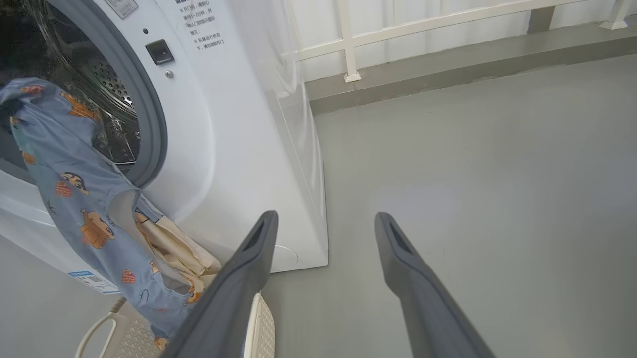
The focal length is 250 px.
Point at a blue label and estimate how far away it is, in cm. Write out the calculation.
Pixel: (92, 280)
Endpoints: (77, 271), (116, 293)
Span in the image = sqrt((116 - 77)**2 + (293 - 271)**2) = 45 px
Physical span ~ 9.9 cm
Depth = focal length * physical span / span in the image = 250 * 9.9 / 45 = 55.0 cm
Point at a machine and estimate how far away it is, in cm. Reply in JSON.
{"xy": [238, 124], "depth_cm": 28.4}
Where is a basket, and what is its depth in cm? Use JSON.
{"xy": [262, 323], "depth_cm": 35.5}
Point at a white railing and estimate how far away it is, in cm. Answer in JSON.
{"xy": [349, 45], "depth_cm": 94.5}
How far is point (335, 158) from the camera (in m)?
0.78
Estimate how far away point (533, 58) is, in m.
0.89
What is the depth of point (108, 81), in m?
0.55
